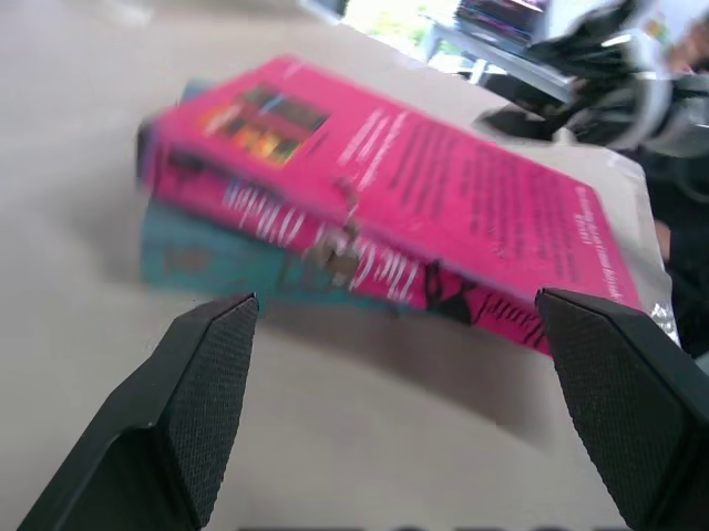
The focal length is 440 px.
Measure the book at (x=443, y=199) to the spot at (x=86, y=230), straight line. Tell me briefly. About 161 mm.
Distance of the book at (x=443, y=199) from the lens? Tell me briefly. 208 mm or so.
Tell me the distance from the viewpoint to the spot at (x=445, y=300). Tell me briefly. Looks like 178 mm.
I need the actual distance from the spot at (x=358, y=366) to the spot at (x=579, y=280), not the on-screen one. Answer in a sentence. They're about 109 mm apart.
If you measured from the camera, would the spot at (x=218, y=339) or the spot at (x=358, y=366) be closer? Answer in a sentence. The spot at (x=218, y=339) is closest.
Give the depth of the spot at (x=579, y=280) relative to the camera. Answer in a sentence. I'd say 198 mm.
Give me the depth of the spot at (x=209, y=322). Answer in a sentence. It's 78 mm away.
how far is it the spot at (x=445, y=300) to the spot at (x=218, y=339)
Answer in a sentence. It's about 117 mm.
